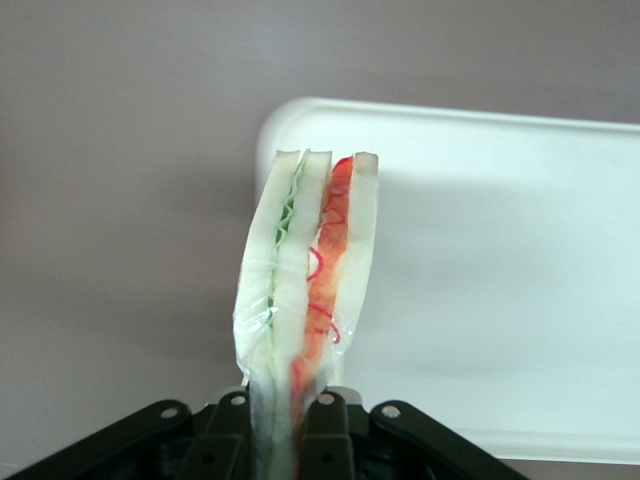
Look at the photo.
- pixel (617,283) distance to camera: 11.1 in
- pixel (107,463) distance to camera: 3.6 in
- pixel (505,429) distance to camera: 12.6 in
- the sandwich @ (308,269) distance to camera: 5.5 in
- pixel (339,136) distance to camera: 9.7 in
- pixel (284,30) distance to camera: 9.0 in
